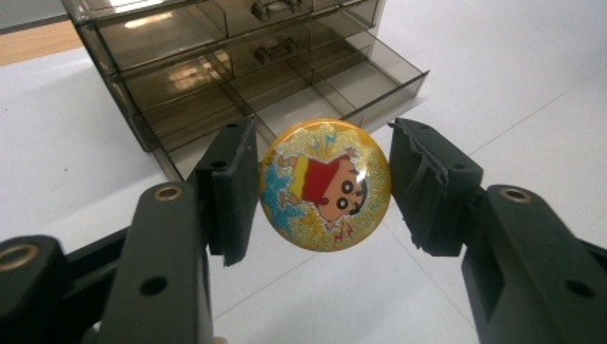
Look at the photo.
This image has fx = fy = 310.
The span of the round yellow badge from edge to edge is 4.5 centimetres.
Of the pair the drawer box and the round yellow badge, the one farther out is the drawer box.
